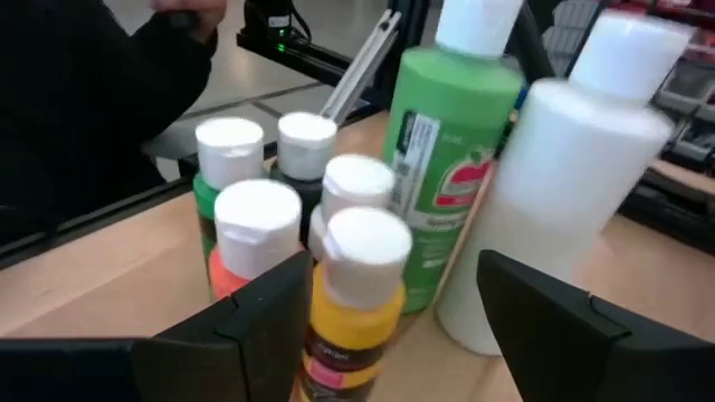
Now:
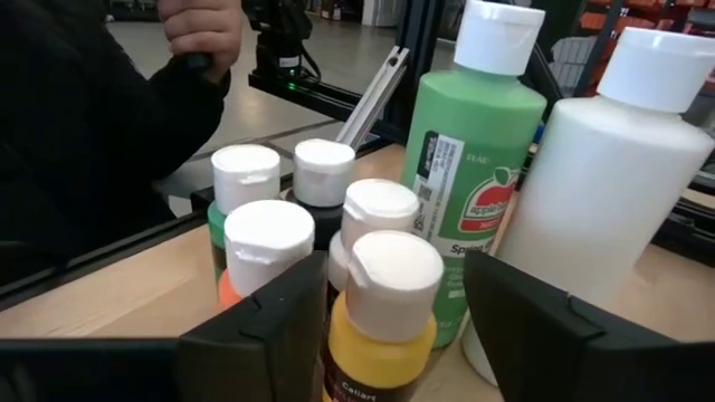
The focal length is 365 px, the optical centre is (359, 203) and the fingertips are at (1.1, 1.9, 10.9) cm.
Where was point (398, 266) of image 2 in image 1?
[371, 241]
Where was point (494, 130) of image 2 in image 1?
[469, 111]
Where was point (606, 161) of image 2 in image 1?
[572, 146]
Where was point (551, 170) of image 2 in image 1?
[522, 153]
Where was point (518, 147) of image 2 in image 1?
[493, 128]
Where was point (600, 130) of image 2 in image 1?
[569, 116]
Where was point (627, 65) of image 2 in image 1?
[600, 51]
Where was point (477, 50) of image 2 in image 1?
[457, 31]
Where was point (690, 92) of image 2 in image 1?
[656, 80]
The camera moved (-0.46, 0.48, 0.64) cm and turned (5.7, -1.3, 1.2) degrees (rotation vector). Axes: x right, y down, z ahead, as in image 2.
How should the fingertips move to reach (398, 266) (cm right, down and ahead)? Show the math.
Match in image 1: (371, 241)
Lens distortion: small
Without the rotation = (371, 241) rotated by (-5.7, 1.3, -1.2) degrees = (381, 278)
Shift in x = 381 - 398 = -17 px
Pixels from centre = 381 - 359 = 22 px
Depth = (focal length · move right - pixels from centre · move ahead) / shift = (365 · (-0.46) - 22 · 0.64) / (-17) = (-167.9 - 14.08) / (-17) = -181.98 / (-17) = 10.7 cm
Right of the camera = (x - centre x) · depth / focal length = (398 - 359) · 10.7 / 365 = 1.1 cm
Down from the camera = (y - centre y) · depth / focal length = (266 - 203) · 10.7 / 365 = 1.8 cm
Offset = (right, down, depth) - fingertips = (1.1, 1.8, 10.7) - (1.1, 1.9, 10.9) = (0.0, -0.1, -0.2) cm
Between the fingers? yes
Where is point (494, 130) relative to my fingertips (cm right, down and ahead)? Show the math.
Match in image 1: (469, 111)
Lens distortion: small
Without the rotation = (469, 111) rotated by (-5.7, 1.3, -1.2) degrees = (474, 146)
Shift in x = 474 - 494 = -20 px
Pixels from centre = 474 - 359 = 115 px
Depth = (focal length · move right - pixels from centre · move ahead) / shift = (365 · (-0.46) - 115 · 0.64) / (-20) = (-167.9 - 73.6) / (-20) = -241.5 / (-20) = 12.1 cm
Right of the camera = (x - centre x) · depth / focal length = (494 - 359) · 12.1 / 365 = 4.5 cm
Down from the camera = (y - centre y) · depth / focal length = (130 - 203) · 12.1 / 365 = -2.4 cm
Offset = (right, down, depth) - fingertips = (4.5, -2.4, 12.1) - (1.1, 1.9, 10.9) = (3.4, -4.3, 1.2) cm
Between the fingers? no
